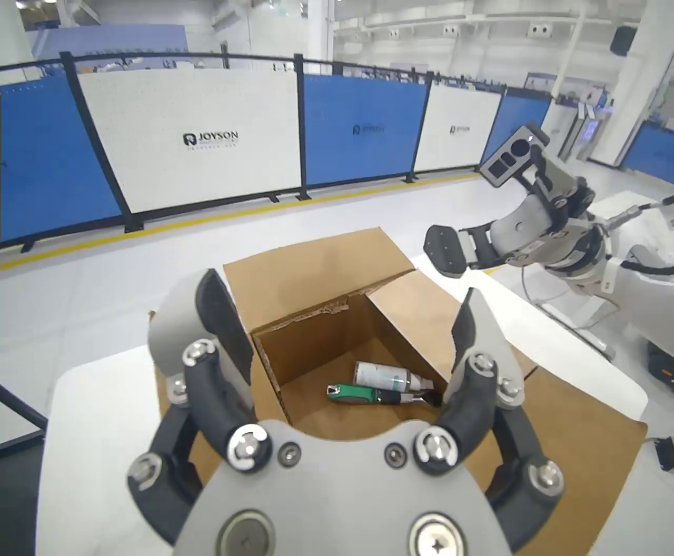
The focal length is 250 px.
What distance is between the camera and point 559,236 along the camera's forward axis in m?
0.21

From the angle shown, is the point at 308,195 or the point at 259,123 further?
the point at 308,195

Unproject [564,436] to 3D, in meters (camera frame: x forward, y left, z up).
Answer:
(0.238, -0.226, -0.163)

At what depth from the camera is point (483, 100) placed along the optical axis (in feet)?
10.05

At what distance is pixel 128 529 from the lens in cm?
28.1

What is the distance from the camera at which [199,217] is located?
7.225 feet

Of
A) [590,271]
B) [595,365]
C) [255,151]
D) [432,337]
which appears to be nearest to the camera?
[590,271]

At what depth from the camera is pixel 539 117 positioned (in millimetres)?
3865

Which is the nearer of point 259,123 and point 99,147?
point 99,147

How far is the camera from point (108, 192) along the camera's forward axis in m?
1.78

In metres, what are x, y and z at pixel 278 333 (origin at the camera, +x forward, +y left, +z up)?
(0.348, 0.089, -0.077)

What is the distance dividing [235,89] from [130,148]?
2.869 feet

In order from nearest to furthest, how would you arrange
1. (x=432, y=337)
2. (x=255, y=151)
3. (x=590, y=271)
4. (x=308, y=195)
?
(x=590, y=271) < (x=432, y=337) < (x=255, y=151) < (x=308, y=195)

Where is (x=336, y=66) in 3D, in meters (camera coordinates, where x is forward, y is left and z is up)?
(2.089, 0.067, 1.818)

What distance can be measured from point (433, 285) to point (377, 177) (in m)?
2.86

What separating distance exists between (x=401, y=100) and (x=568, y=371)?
9.533 ft

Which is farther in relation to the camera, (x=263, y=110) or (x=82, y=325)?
(x=263, y=110)

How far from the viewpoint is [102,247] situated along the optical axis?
1787 mm

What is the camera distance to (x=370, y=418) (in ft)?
1.32

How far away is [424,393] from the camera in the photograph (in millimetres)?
418

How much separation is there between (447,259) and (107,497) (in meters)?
0.52

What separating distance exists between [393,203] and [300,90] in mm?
1366

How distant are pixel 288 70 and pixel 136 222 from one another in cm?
174.9
